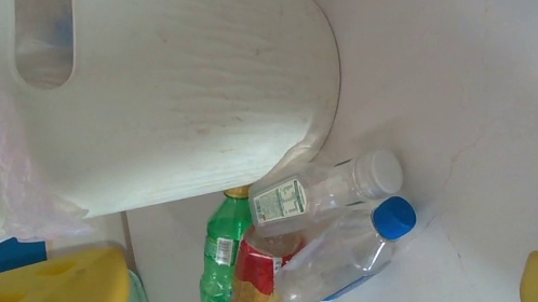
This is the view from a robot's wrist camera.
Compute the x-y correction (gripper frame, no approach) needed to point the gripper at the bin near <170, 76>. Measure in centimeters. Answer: left: 10.4, down: 3.1
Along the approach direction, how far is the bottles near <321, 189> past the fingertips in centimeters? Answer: 23.3
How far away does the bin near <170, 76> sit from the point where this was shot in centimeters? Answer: 28.6
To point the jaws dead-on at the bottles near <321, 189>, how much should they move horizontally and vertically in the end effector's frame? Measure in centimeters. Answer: left: 0.1, down: 14.8
